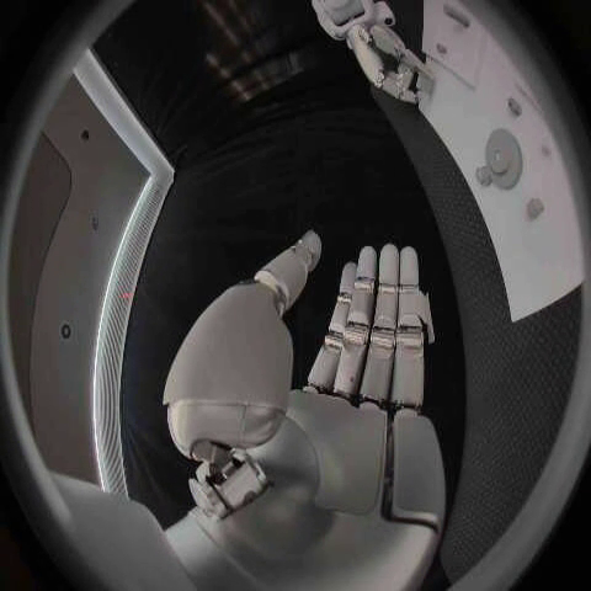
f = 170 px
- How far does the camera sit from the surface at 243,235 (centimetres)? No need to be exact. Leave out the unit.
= 69
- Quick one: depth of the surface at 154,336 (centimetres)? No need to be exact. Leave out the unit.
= 73
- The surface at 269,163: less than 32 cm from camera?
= No.
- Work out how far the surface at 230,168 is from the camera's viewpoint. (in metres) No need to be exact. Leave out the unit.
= 0.88
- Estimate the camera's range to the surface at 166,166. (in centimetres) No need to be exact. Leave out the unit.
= 107
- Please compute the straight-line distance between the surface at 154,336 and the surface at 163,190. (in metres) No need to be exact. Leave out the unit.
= 1.08
